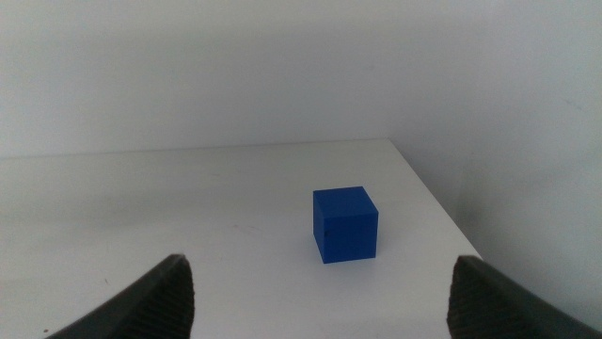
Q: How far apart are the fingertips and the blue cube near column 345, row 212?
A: 268 millimetres
